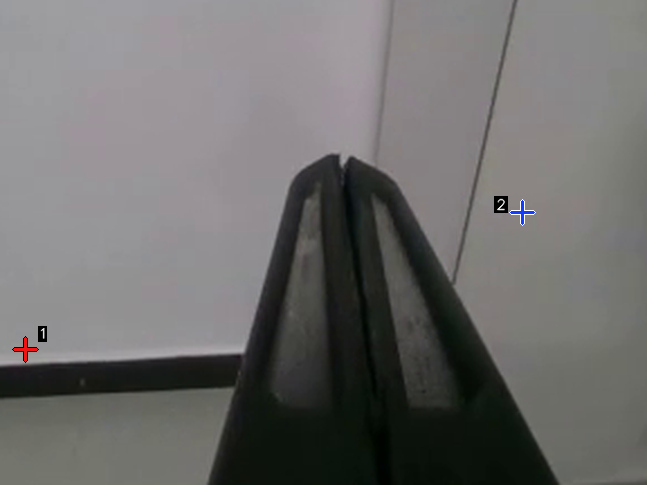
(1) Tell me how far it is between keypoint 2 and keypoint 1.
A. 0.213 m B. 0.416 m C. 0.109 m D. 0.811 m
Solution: D
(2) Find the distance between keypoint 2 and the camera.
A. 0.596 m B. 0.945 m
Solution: A
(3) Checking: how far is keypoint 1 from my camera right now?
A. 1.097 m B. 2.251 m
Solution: A
